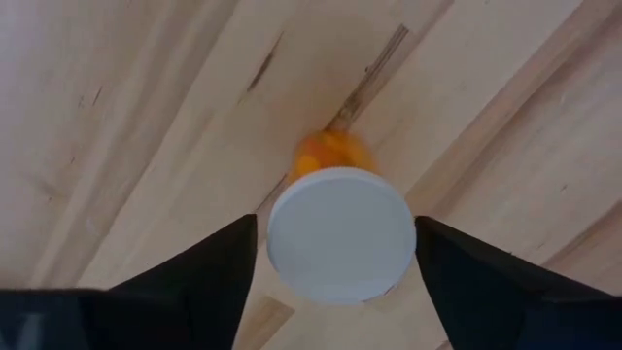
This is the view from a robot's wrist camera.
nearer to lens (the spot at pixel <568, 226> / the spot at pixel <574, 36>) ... The spot at pixel <574, 36>
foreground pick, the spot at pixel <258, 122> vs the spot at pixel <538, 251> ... The spot at pixel <258, 122>
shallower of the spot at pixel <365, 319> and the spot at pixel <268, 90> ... The spot at pixel <268, 90>
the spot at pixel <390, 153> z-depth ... 153 mm
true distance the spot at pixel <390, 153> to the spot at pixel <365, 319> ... 107 mm
